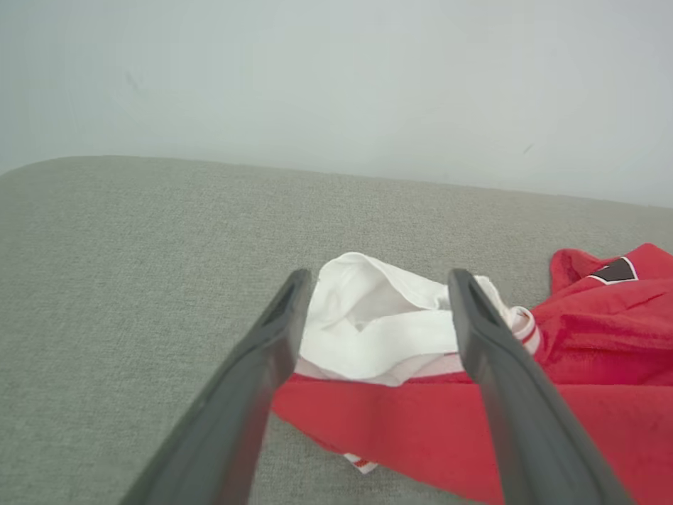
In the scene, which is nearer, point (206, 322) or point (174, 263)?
point (206, 322)

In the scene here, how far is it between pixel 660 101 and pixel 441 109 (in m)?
0.337

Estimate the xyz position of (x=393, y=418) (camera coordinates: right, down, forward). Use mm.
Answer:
(24, 70, 146)

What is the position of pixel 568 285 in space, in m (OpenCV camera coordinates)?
(0.168, 0.025, 0.233)

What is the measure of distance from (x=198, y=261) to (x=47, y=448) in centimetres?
12.8

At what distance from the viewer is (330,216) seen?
0.309 m

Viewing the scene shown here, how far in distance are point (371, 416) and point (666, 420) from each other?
12.1 cm

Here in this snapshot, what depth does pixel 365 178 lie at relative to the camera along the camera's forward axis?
38.2 cm

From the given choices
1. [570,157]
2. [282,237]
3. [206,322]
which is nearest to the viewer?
[206,322]

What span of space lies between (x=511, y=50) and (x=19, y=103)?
26.91 inches

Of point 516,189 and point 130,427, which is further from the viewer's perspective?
point 516,189

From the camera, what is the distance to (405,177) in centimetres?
55.4

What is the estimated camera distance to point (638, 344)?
164mm

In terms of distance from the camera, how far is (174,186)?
0.338 m

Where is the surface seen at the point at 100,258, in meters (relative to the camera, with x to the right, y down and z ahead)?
(-0.165, 0.004, 0.260)

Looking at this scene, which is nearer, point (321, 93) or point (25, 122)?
point (321, 93)

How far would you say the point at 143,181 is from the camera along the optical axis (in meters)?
0.345

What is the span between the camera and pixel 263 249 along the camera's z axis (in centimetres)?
27.2

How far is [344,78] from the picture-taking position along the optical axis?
18.15 inches

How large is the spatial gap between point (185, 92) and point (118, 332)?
0.387 meters

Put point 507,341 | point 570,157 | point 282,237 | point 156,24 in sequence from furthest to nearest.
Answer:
point 570,157 > point 156,24 > point 282,237 > point 507,341

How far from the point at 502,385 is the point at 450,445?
3.55 inches

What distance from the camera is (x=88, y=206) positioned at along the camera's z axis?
30.9cm
